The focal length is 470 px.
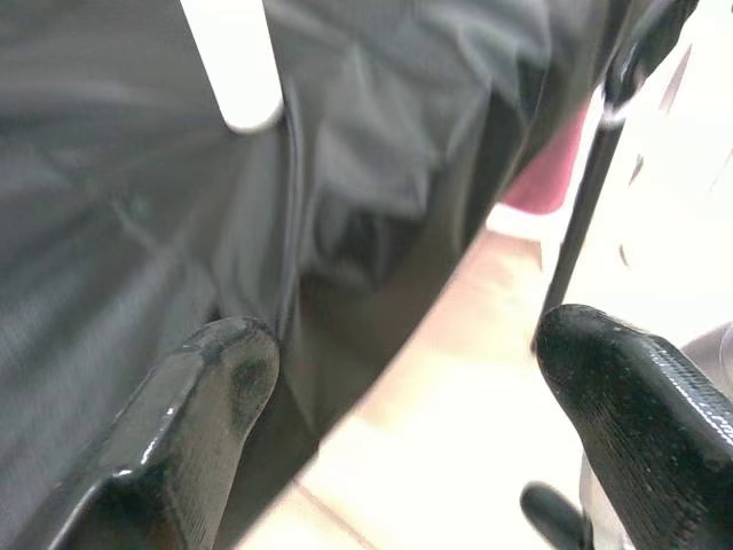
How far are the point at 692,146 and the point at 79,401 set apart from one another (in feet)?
3.661

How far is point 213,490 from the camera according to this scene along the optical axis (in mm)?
73

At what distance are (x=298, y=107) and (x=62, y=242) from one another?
0.086 m

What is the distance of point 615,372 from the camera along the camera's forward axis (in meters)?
0.075

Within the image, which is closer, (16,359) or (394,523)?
(16,359)

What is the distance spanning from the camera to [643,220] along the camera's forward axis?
100.5 centimetres

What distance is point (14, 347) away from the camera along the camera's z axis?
0.347 feet

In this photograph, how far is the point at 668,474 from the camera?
0.064 m

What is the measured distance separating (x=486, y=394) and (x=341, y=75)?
748 mm

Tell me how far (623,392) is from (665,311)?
972mm

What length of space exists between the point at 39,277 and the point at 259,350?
0.219 ft

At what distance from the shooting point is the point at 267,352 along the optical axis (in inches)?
3.91

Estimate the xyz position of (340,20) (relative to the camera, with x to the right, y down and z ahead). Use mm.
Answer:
(-14, -110, 202)

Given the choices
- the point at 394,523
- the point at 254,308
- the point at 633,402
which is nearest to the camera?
the point at 633,402

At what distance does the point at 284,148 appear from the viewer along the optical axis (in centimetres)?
15.4

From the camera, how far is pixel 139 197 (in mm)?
139

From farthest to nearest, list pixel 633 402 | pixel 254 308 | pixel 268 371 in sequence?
pixel 254 308 → pixel 268 371 → pixel 633 402

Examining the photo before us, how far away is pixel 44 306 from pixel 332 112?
0.110 meters

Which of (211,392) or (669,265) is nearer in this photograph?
(211,392)

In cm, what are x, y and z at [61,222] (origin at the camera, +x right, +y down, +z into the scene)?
(-8.7, -1.4, 13.0)

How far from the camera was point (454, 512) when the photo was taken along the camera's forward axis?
0.725 metres

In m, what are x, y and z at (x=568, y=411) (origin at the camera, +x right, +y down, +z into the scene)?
(0.038, 0.027, 0.090)

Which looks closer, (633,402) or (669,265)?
(633,402)
